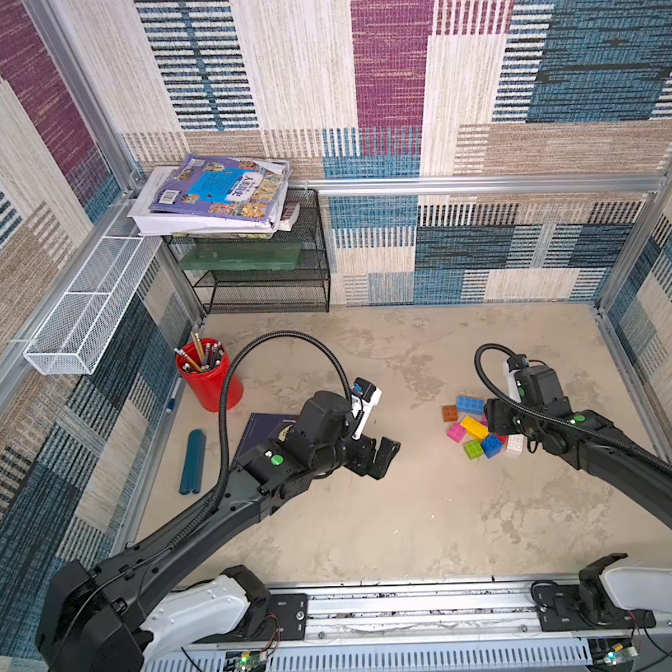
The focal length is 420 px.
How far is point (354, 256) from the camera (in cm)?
114.3
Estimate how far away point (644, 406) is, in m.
1.076
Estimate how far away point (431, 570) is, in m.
0.800
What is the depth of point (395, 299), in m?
1.256
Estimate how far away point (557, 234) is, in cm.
110.1
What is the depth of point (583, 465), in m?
0.600
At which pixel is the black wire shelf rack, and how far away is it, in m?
(288, 268), 0.962 m
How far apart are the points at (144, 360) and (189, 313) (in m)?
0.262
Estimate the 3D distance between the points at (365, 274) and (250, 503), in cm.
79.6
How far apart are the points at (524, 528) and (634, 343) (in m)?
0.619
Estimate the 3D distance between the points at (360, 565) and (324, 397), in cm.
39.4
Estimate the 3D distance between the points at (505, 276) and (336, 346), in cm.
52.1
